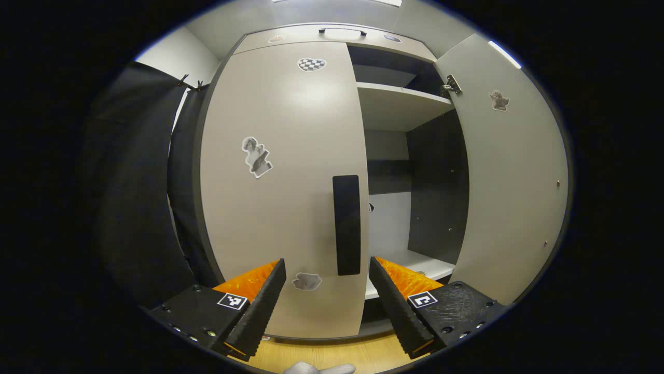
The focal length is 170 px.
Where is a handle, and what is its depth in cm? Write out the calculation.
Position in the image: (344, 182)
Edge pixels: (334, 225), (360, 224)
Size in pixels = √((360 - 334)² + (225 - 224)²) = 26 px
True size ≈ 2.9 cm
Depth = focal length × true size / size in pixels = 170 × 2.9 / 26 = 19.0 cm
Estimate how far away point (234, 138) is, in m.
0.192
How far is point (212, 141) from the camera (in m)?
0.186
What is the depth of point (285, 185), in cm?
20.4
